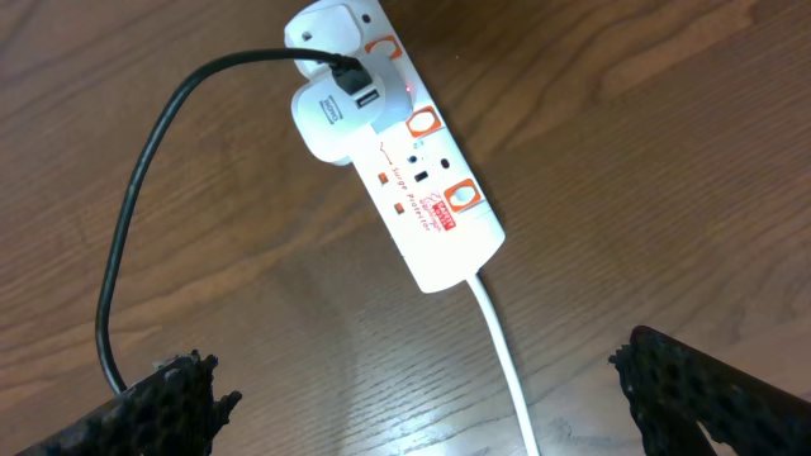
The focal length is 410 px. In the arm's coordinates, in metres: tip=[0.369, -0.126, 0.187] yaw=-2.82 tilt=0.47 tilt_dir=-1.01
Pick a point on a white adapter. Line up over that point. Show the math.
White adapter: pixel (332, 108)
Spot straight below the gripper: (434, 287)
Error right in the picture ≈ -0.057 m
Error up in the picture ≈ 0.105 m
Picture right, in the arm's axes = (cos(yaw), sin(yaw)) = (cos(-2.82), sin(-2.82)) = (-0.949, -0.316)
Picture up, in the arm's axes = (-sin(yaw), cos(yaw)) = (0.316, -0.949)
Move = error right * picture right + error up * picture up = -0.057 * (-0.949, -0.316) + 0.105 * (0.316, -0.949) = (0.087, -0.082) m
New position = tip + move = (0.369, -0.126) + (0.087, -0.082) = (0.456, -0.208) m
Distance to move = sqrt(0.087^2 + (-0.082)^2) = 0.120 m
Already lined up (within 0.02 m)? 0.120 >= 0.02, so no
